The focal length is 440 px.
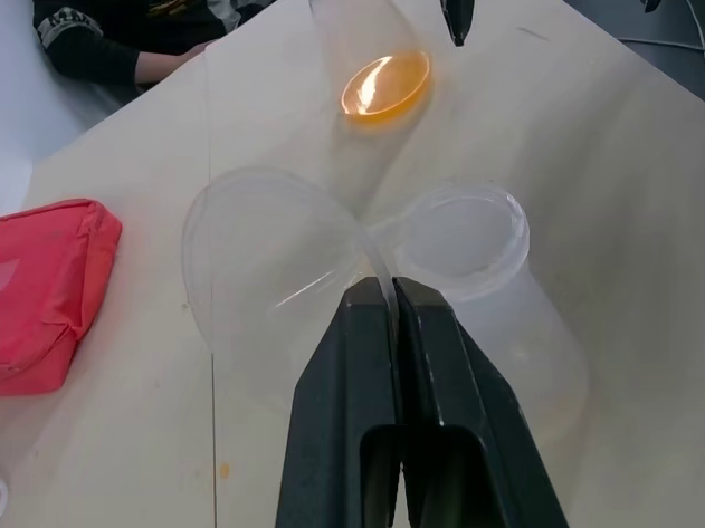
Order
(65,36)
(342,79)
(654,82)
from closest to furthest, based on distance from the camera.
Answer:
(654,82), (342,79), (65,36)

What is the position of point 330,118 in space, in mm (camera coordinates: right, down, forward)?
(-23, -151, 457)

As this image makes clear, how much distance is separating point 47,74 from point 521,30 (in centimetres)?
102.8

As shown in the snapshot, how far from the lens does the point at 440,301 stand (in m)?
0.078

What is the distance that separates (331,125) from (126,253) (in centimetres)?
29.4

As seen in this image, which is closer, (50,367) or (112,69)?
(50,367)

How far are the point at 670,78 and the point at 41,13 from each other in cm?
119.7

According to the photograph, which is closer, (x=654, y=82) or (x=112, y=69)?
(x=654, y=82)

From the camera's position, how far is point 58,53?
976mm

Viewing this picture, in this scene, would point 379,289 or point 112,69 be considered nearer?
point 379,289

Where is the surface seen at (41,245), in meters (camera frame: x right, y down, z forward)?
(-0.342, -0.021, 0.483)

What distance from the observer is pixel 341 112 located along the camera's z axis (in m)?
0.455

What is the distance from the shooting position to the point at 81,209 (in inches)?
19.65

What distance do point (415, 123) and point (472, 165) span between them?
90 mm

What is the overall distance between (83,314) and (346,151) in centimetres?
30.1

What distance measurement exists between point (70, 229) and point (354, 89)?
340 millimetres

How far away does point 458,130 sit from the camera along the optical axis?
1.262 ft

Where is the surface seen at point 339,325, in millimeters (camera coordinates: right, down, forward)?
(-2, 10, 73)

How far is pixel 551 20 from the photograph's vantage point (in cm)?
41.4

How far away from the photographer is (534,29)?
417mm

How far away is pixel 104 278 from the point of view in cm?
47.3

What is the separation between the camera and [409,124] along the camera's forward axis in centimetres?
41.7

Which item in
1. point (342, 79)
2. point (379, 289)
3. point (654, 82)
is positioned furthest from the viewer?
point (342, 79)
